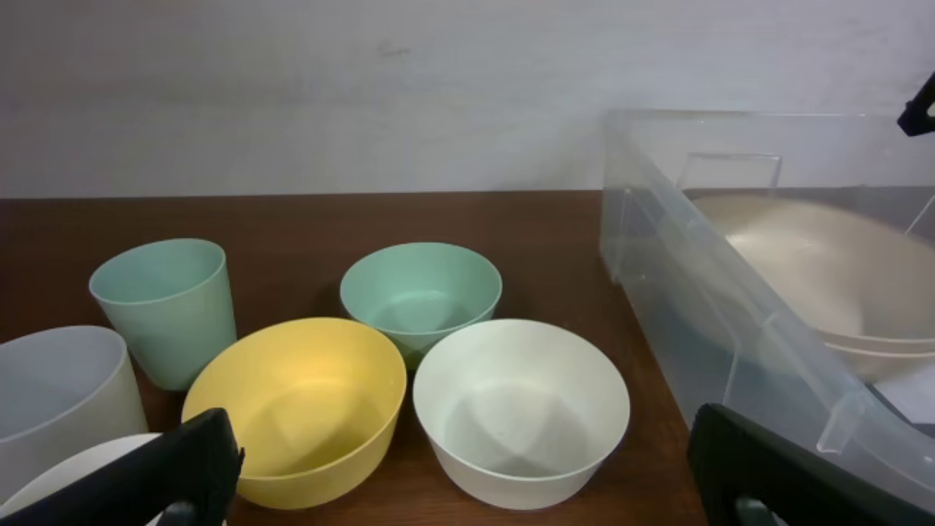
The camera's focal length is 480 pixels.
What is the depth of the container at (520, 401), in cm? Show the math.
Actual span ≈ 11.6 cm
Edge pixels: (455, 481), (576, 335)
Apparent span = √((576 − 455)² + (481 − 335)²) = 190 px
Depth = focal length × actual span / apparent span = 480 × 11.6 / 190 = 29.3 cm
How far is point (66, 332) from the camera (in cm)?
26.2
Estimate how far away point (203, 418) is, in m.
0.09
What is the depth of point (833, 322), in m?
0.37
